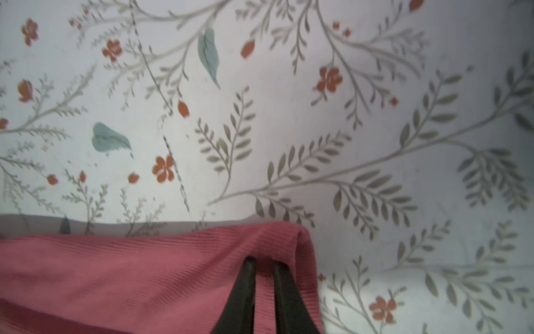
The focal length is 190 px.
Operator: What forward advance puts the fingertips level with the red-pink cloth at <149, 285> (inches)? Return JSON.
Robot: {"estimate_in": 0.5}
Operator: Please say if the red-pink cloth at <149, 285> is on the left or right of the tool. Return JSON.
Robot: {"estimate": "left"}
